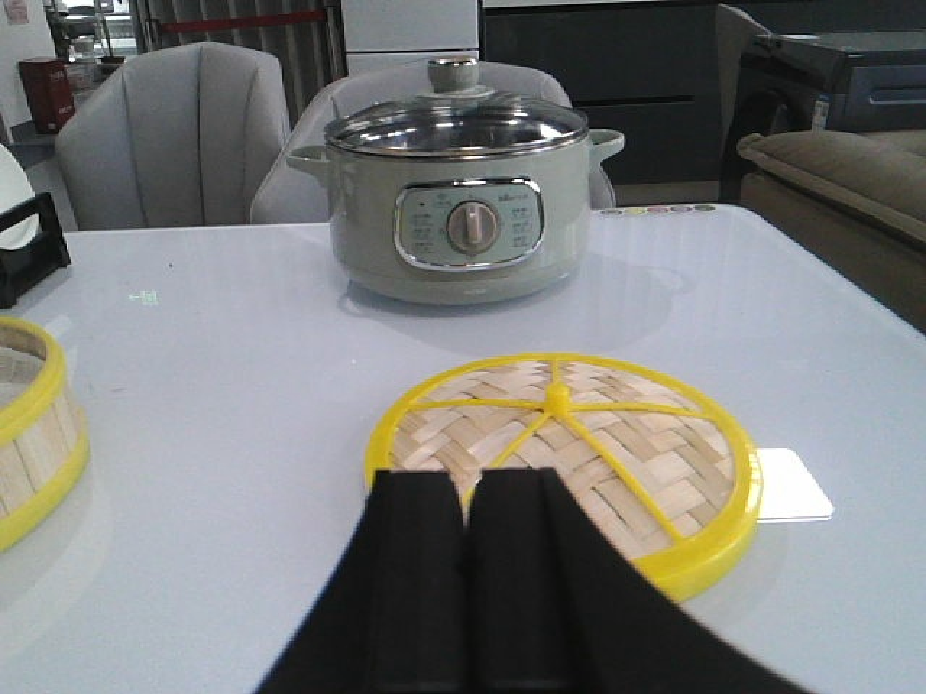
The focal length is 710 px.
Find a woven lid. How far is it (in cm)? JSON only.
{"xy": [657, 463], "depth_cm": 37.0}
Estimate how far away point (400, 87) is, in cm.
100.6
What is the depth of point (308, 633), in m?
0.078
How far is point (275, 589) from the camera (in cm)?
34.4
